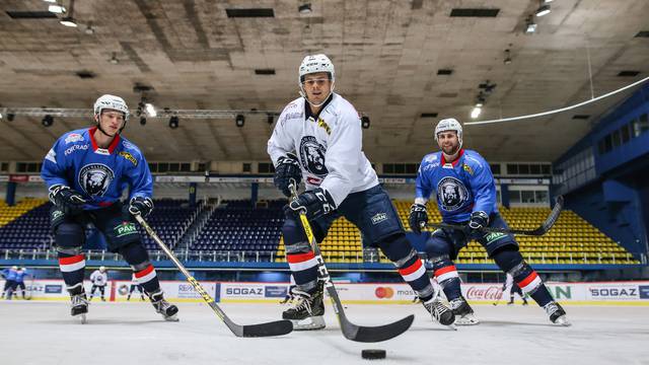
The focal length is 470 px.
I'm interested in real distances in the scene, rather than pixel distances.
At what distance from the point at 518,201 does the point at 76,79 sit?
22.0 meters

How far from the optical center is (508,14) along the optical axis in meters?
11.8

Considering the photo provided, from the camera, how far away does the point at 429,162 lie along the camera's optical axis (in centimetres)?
488

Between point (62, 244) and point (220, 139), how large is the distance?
18.3m

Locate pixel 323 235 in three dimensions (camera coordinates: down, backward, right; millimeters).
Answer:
(422, -3764, -4)

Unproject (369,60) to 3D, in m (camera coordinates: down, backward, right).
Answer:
(-3.64, -14.13, 1.34)

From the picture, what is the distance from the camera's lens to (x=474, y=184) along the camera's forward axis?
455cm

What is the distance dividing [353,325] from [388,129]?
18322mm

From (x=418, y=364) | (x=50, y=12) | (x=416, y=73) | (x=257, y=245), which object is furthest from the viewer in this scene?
(x=257, y=245)

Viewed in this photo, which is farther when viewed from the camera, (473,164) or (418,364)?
(473,164)

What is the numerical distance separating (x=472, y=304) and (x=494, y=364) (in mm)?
12537

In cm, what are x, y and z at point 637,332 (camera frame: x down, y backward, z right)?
(106, -338, 223)

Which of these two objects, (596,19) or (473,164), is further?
(596,19)

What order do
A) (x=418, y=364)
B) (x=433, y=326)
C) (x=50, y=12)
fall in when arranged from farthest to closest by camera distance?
(x=50, y=12), (x=433, y=326), (x=418, y=364)

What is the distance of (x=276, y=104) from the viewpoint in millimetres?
17812

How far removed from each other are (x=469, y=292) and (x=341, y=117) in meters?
12.4

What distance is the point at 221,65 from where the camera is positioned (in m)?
14.6

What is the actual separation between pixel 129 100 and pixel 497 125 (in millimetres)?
14547

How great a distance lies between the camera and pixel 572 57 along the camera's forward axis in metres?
14.3

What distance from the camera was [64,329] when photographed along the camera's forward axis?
3223mm

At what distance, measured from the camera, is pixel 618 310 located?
8883 mm

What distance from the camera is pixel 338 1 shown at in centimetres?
1124

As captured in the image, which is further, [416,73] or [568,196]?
[568,196]
